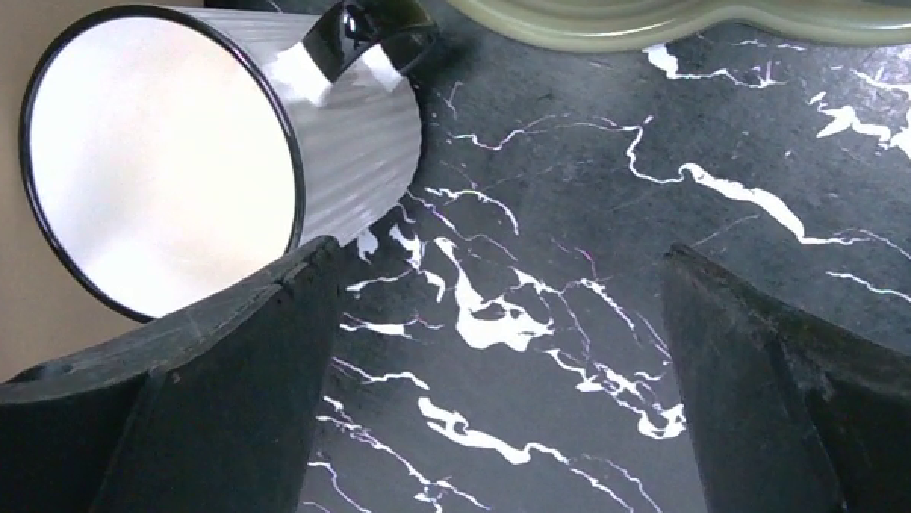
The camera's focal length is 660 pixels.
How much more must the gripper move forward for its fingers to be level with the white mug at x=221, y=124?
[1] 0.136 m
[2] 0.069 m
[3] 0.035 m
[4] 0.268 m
3
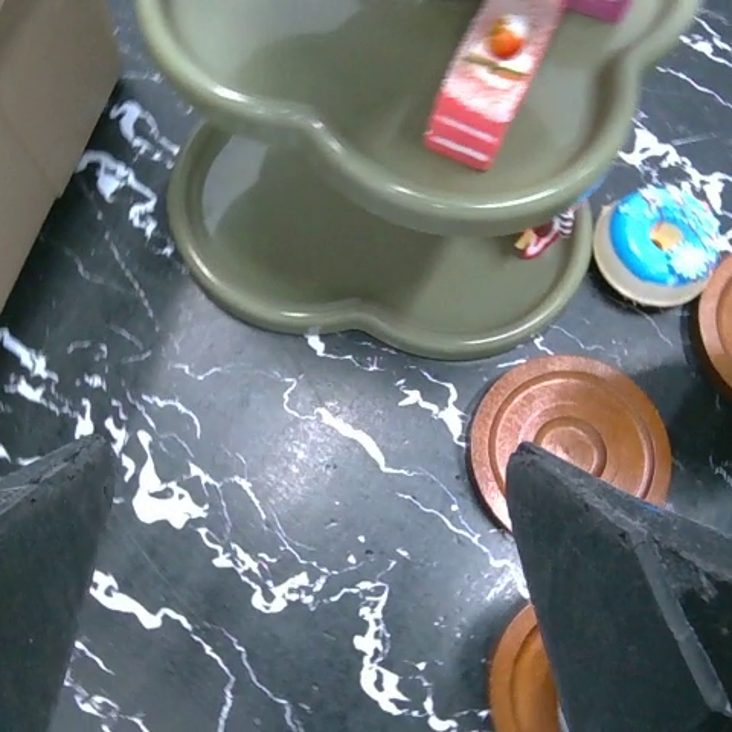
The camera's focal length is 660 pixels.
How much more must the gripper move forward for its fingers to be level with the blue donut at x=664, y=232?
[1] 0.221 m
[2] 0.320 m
1
